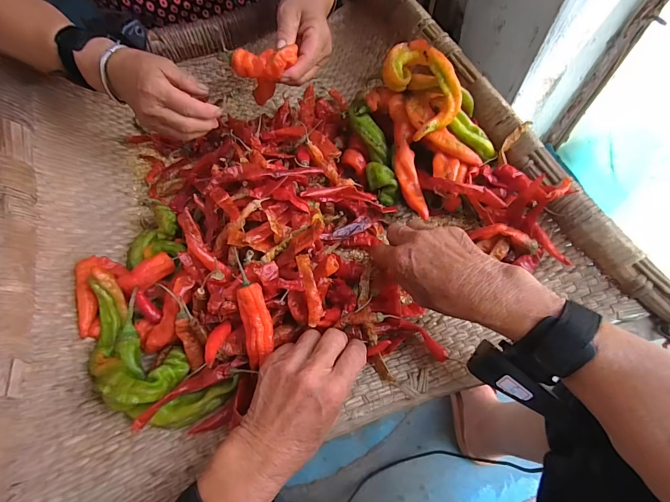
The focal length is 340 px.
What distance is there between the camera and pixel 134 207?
1.523ft

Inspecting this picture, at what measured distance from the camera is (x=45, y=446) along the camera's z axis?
28.6cm

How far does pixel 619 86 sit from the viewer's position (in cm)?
75.5

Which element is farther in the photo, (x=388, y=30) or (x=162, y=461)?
(x=388, y=30)

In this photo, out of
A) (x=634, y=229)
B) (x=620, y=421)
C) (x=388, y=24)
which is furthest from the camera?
(x=634, y=229)

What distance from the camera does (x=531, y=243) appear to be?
1.218 feet

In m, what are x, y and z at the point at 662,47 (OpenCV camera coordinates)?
(0.629, -0.391, 0.655)

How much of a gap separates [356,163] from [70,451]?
41.7cm

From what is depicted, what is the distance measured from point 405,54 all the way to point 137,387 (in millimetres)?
453

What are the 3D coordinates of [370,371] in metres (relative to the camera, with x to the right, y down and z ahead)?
(0.035, 0.119, 0.339)

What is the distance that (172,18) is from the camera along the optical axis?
0.512 metres

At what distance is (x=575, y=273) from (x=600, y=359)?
18.0 centimetres

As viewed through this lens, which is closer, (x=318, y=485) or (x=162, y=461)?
(x=162, y=461)

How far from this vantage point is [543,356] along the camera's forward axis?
9.40 inches

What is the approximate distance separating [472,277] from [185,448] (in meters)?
0.298

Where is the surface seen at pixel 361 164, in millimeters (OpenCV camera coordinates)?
(36, -115, 452)

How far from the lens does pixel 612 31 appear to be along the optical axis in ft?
2.237

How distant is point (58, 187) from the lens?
0.411 meters

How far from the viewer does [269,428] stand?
0.852 feet

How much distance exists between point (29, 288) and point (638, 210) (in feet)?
3.787

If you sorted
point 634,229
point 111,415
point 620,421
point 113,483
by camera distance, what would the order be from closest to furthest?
1. point 620,421
2. point 113,483
3. point 111,415
4. point 634,229

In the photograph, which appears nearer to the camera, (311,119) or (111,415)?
(111,415)

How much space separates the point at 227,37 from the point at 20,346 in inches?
18.41
